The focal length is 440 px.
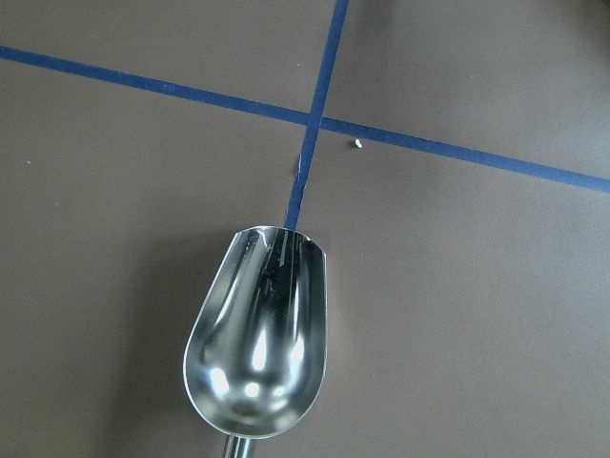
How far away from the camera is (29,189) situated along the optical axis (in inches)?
13.88

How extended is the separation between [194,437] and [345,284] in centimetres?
16.7

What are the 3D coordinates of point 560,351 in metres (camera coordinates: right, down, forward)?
(0.201, 0.098, 0.348)

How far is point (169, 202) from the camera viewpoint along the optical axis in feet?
1.16

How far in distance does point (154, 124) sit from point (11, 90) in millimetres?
120

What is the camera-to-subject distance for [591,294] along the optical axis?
0.35 m

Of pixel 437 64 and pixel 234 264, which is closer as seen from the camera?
pixel 234 264

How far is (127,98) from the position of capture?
35.6 cm

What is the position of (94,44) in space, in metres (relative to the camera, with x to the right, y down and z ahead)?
(-0.172, -0.149, 0.358)

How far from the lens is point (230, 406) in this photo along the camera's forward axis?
0.31 m

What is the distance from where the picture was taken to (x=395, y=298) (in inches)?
13.75

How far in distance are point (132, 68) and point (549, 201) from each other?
353 millimetres

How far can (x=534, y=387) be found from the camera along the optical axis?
0.35 m

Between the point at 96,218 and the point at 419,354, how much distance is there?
0.912 ft

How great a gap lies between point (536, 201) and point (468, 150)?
68 mm

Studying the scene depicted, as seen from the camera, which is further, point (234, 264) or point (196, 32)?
point (196, 32)

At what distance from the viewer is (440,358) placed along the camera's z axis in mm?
347

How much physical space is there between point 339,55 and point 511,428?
0.33 m

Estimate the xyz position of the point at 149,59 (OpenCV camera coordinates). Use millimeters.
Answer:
(-127, -136, 358)

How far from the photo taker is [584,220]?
35.2 cm
